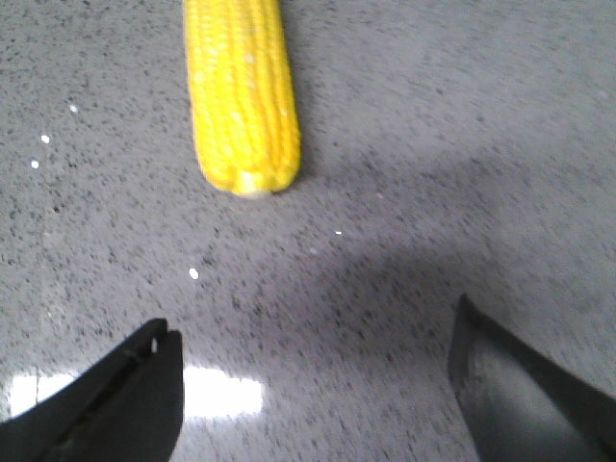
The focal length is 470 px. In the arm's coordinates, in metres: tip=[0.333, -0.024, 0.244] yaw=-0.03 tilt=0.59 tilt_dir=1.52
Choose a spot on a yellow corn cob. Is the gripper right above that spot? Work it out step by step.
Yellow corn cob: at (244, 119)
Where the gripper would land: (312, 339)
Error right in the image ≈ -0.028 m
Error up in the image ≈ 0.097 m
Image right, in the arm's axes = (cos(yaw), sin(yaw)) = (cos(-0.03), sin(-0.03)) = (1.000, -0.030)
Image up, in the arm's axes = (-sin(yaw), cos(yaw)) = (0.030, 1.000)
Move = error right × image right + error up × image up = -0.028 × (1.000, -0.030) + 0.097 × (0.030, 1.000) = (-0.025, 0.098) m
Target = tip + move = (0.333, -0.024) + (-0.025, 0.098) = (0.308, 0.074) m
Distance to move = √((-0.025)² + 0.098²) = 0.101 m
Lined up (within 0.02 m)? 0.101 ≥ 0.02, so no
